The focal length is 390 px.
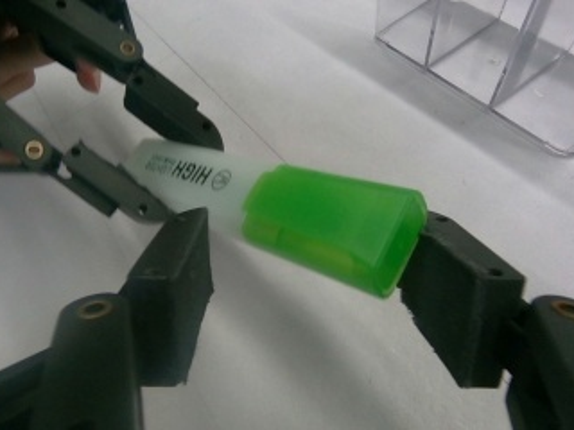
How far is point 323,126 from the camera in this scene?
21.0cm

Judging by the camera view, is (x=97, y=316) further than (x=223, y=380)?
No

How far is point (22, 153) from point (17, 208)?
0.378ft

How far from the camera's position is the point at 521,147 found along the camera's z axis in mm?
188

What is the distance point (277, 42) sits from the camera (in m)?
0.251

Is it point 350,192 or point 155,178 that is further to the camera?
point 155,178

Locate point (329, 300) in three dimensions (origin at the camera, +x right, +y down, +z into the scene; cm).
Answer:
(1.8, 3.6, 16.4)

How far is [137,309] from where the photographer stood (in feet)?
0.216

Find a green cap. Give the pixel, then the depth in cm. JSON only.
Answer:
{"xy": [330, 223], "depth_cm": 9.5}

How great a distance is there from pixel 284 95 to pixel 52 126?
5.89 inches

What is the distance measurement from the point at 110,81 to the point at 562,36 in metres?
0.268

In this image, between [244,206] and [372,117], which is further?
[372,117]

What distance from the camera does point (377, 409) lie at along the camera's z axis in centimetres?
14.3

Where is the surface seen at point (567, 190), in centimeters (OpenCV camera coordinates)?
(12.2, -1.1, 17.4)

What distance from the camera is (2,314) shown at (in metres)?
0.181

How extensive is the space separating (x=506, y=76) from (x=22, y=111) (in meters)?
0.286

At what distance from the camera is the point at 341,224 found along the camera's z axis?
0.300 feet

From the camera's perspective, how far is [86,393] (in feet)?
0.153

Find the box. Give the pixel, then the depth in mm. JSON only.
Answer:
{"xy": [519, 61], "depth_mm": 176}
